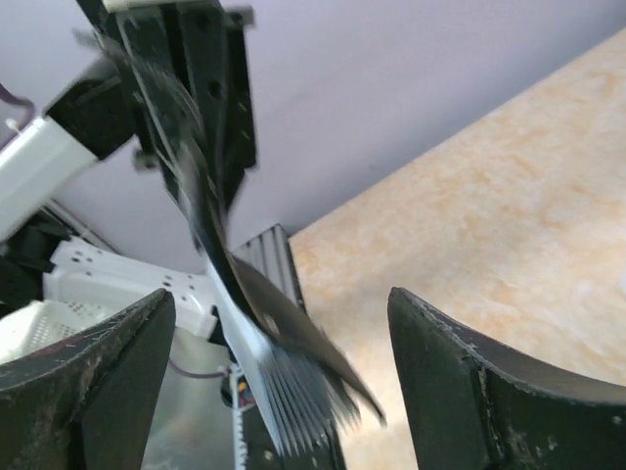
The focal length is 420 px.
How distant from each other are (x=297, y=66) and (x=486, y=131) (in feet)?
1.062

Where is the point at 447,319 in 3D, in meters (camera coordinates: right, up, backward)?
(0.035, -0.022, -0.113)

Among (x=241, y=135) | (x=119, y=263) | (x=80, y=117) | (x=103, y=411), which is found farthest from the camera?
(x=119, y=263)

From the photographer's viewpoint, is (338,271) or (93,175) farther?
(93,175)

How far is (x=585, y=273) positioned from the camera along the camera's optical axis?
463mm

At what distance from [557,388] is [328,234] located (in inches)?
26.70

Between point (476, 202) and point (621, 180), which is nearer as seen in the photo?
point (621, 180)

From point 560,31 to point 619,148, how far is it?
0.288m

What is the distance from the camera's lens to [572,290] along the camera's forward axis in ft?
1.504

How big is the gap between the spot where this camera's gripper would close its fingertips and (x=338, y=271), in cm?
52.4

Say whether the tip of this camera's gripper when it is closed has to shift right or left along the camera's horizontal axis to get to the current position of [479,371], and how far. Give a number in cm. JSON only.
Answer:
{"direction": "right", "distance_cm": 4.3}

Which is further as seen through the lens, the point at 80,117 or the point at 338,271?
the point at 338,271

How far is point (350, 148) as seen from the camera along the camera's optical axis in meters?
0.774

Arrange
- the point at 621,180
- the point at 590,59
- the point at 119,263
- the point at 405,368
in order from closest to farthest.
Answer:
the point at 405,368 < the point at 119,263 < the point at 621,180 < the point at 590,59

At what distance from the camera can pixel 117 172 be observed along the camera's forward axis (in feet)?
2.360

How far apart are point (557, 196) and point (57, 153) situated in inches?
22.08

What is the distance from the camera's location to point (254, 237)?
2.793 feet

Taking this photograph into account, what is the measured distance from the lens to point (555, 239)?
0.509 metres

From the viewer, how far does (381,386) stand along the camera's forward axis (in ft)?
1.641

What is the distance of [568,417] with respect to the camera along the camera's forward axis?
5.6 centimetres

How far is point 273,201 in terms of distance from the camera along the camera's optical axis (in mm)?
810

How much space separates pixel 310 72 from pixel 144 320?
0.638 metres

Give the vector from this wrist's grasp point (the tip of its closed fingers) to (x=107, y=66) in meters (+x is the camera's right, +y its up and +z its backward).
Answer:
(-0.140, 0.146, -0.154)

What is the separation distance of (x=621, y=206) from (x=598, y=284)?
0.109m

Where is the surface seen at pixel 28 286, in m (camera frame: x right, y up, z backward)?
(-0.301, -0.054, -0.430)

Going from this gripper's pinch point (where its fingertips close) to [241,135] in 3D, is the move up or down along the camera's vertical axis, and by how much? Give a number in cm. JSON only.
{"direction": "up", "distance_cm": 8.1}

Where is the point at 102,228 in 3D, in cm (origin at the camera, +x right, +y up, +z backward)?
(-39.7, 1.2, -77.5)
